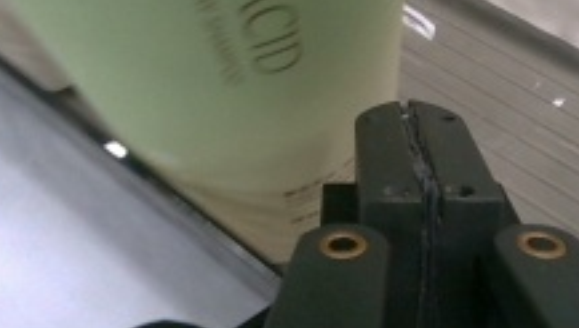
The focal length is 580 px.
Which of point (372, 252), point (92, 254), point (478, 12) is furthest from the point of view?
point (478, 12)

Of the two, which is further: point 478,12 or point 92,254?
point 478,12

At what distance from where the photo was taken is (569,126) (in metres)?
0.205

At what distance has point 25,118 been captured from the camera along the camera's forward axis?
0.238 meters

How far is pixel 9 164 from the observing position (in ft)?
0.755

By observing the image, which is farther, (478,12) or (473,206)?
(478,12)

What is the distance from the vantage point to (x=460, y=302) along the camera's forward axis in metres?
0.080

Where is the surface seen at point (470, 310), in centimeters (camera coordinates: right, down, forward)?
(2.5, 2.0, 8.0)

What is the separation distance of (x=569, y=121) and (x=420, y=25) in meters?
0.070

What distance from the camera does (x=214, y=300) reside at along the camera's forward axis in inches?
7.79

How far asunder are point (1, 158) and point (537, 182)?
0.199 metres

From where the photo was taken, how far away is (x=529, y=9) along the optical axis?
0.221m

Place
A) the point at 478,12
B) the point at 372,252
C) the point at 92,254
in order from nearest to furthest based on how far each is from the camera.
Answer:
the point at 372,252 → the point at 92,254 → the point at 478,12

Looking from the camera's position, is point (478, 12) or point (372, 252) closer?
point (372, 252)

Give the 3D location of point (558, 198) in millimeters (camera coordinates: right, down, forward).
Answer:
(94, 12, 195)

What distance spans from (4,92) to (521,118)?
20.5cm

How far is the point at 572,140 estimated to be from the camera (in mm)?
203

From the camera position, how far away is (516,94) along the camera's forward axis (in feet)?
0.700

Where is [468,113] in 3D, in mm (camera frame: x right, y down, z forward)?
(68, -19, 213)

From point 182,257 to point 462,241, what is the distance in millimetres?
141

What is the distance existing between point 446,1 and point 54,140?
0.545ft

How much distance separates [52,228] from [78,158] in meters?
0.027

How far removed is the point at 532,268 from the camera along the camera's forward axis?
6.6 centimetres
